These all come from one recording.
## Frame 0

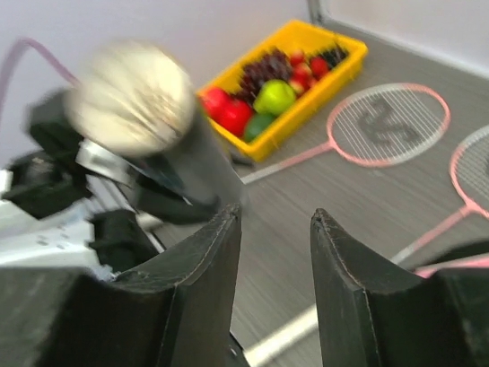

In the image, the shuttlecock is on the left.
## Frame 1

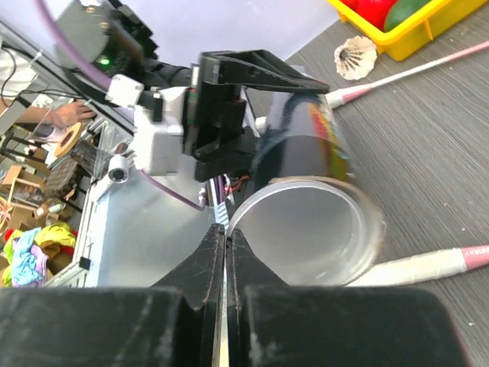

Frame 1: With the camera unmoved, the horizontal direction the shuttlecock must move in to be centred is left.
